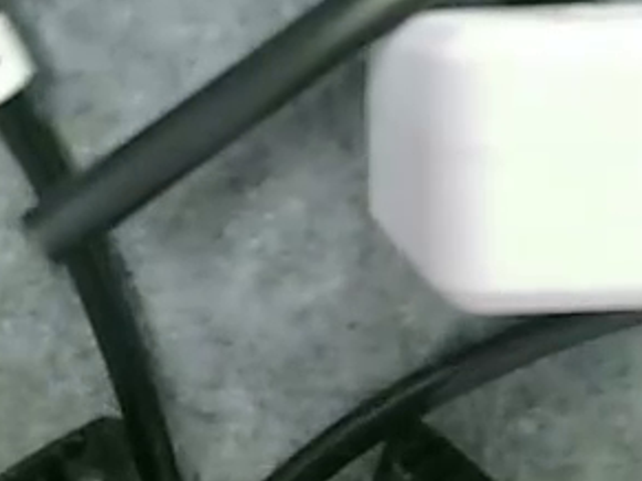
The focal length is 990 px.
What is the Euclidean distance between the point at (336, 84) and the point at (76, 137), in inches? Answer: approx 1.1 inches
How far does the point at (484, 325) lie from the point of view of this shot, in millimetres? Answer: Estimated at 119 millimetres.
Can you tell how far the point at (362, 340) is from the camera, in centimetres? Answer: That's 11.7 centimetres.
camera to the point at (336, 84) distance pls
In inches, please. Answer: It's roughly 4.1 inches from the lens.
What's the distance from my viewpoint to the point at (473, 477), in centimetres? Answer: That's 11.1 centimetres.
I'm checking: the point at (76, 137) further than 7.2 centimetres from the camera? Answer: yes
